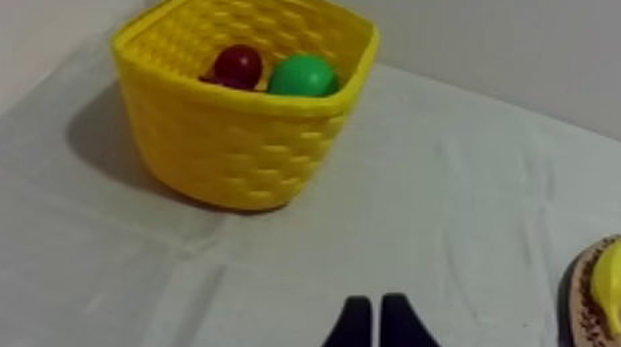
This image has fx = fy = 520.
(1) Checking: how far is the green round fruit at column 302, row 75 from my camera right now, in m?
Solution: 0.443 m
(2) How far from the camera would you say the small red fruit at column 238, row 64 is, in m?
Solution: 0.470 m
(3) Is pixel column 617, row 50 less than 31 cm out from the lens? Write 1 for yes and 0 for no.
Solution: 0
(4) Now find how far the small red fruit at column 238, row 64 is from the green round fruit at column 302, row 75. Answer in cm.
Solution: 6.8 cm
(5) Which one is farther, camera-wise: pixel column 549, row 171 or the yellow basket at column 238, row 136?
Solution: pixel column 549, row 171
